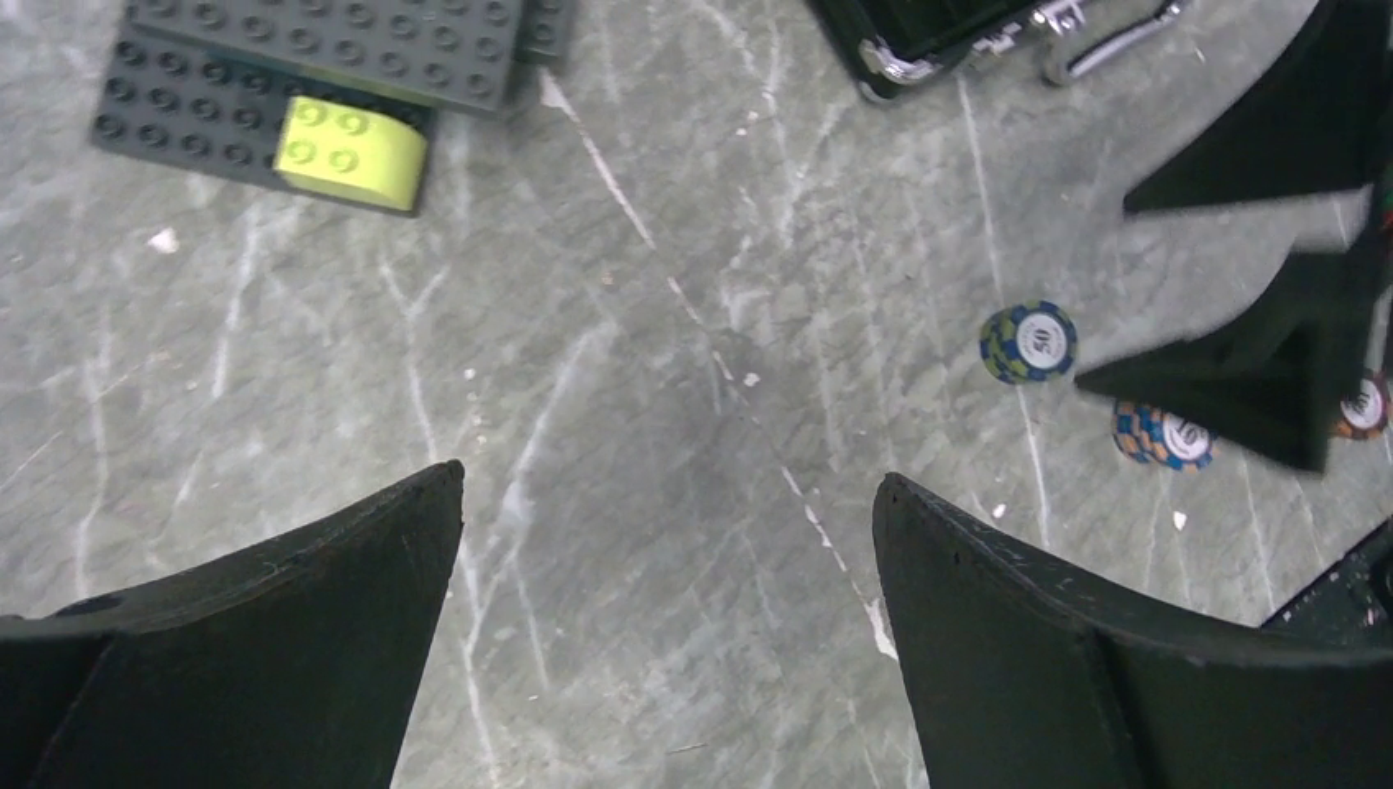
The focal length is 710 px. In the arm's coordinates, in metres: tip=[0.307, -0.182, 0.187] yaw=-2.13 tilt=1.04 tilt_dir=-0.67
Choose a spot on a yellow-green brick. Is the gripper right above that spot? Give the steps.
Yellow-green brick: pixel (350, 155)
Spot straight below the gripper: (607, 491)
Error right in the image ≈ -0.109 m
Error up in the image ≈ 0.130 m
Image right, in the arm's axes = (cos(yaw), sin(yaw)) = (cos(-2.13), sin(-2.13)) = (-0.531, -0.848)
Image up, in the arm's axes = (-sin(yaw), cos(yaw)) = (0.848, -0.531)
Move = error right * image right + error up * image up = -0.109 * (-0.531, -0.848) + 0.130 * (0.848, -0.531) = (0.168, 0.023) m
Target = tip + move = (0.307, -0.182) + (0.168, 0.023) = (0.475, -0.159) m
Distance to move = sqrt(0.168^2 + 0.023^2) = 0.170 m
Lined up (within 0.02 m)? 0.170 >= 0.02, so no
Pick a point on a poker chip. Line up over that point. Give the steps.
Poker chip: pixel (1027, 344)
Spot straight below the gripper: (607, 491)
Error right in the image ≈ 0.197 m
Error up in the image ≈ 0.073 m
Image right, in the arm's axes = (cos(yaw), sin(yaw)) = (cos(-2.13), sin(-2.13)) = (-0.531, -0.848)
Image up, in the arm's axes = (-sin(yaw), cos(yaw)) = (0.848, -0.531)
Move = error right * image right + error up * image up = 0.197 * (-0.531, -0.848) + 0.073 * (0.848, -0.531) = (-0.043, -0.206) m
Target = tip + move = (0.307, -0.182) + (-0.043, -0.206) = (0.264, -0.388) m
Distance to move = sqrt((-0.043)^2 + (-0.206)^2) = 0.210 m
Lined up before the move (within 0.02 m)? 0.210 >= 0.02, so no
